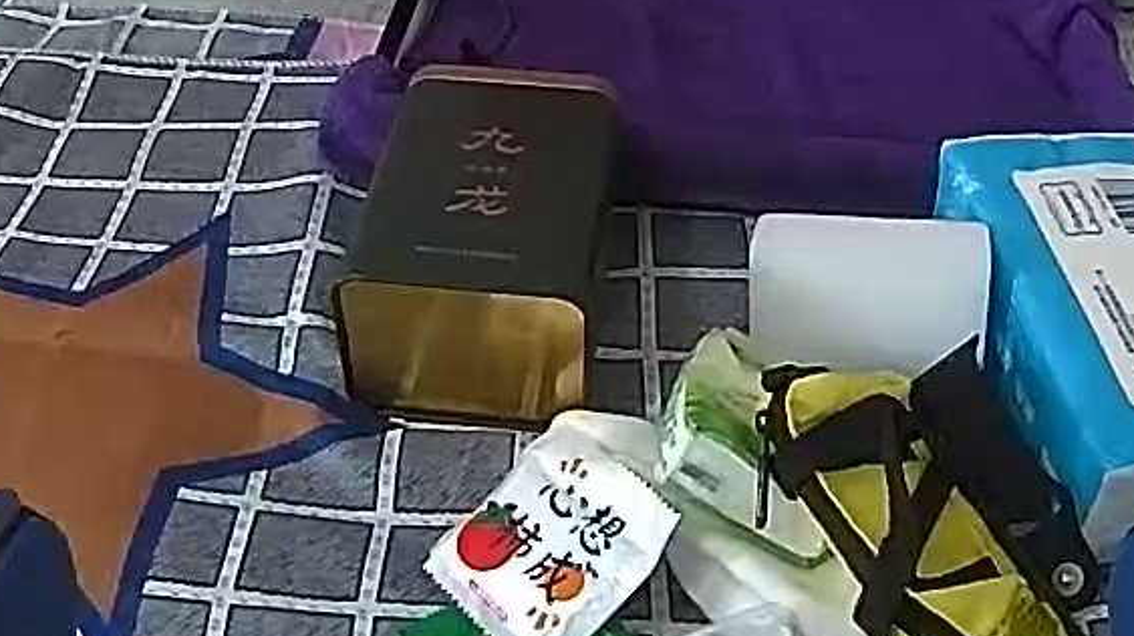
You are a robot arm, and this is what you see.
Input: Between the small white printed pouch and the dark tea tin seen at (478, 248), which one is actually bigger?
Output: dark tea tin
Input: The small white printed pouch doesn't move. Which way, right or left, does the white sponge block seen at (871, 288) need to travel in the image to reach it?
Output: left
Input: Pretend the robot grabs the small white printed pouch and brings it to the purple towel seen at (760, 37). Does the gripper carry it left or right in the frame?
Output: right
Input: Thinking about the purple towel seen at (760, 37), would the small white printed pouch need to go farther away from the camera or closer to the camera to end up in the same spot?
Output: farther
